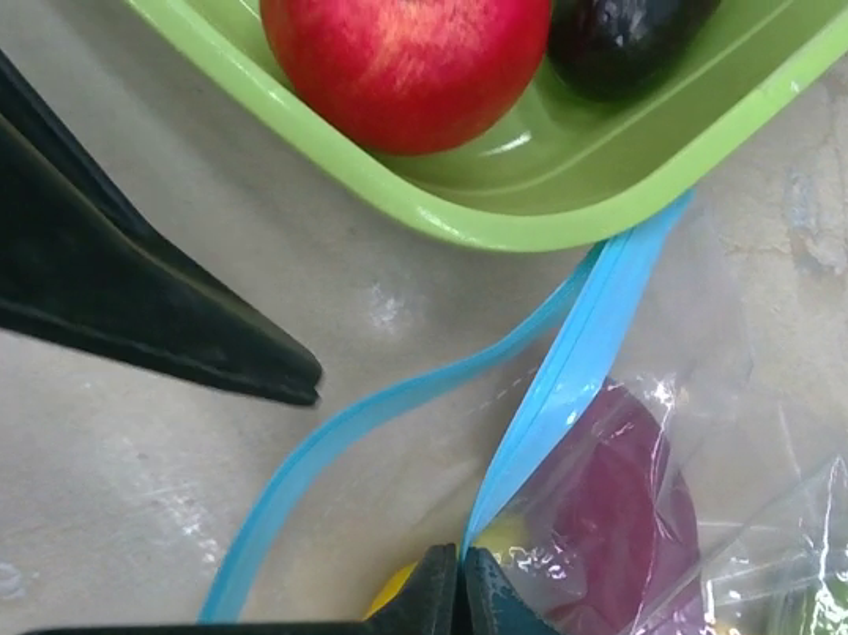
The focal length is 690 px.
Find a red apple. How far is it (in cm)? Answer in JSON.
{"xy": [412, 70], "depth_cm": 15.7}
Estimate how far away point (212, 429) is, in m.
0.224
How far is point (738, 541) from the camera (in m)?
0.270
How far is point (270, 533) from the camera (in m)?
0.232
